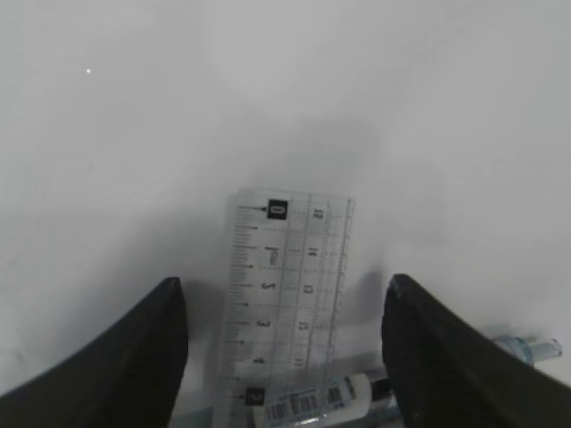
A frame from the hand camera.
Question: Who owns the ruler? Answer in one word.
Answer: Unknown

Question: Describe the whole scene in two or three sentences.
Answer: A clear ruler with black markings lies on a plain pale surface, seen from above. A bluish, pen-like object lies across the bottom of the view, close to the ruler's lower end. Two dark gripper fingers reach in from the lower left and lower right.

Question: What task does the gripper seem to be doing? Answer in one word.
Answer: Grasping

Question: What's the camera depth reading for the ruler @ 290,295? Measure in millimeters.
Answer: Close to 123 mm.

